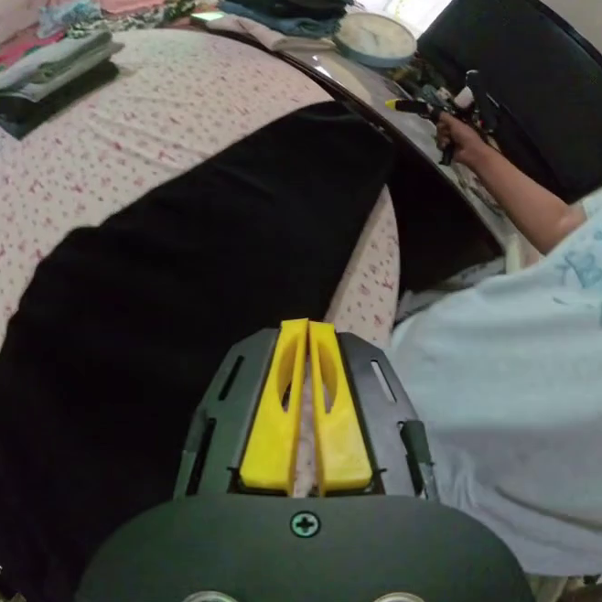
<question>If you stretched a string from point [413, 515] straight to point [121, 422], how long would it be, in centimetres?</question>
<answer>30.1</answer>
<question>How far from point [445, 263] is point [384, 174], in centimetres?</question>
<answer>66.9</answer>
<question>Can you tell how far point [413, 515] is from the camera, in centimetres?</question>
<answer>4.1</answer>
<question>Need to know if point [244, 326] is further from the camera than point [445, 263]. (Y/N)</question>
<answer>N</answer>
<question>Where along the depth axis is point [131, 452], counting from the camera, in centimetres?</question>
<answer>21.7</answer>
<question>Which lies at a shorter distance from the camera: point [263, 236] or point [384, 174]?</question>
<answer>point [263, 236]</answer>
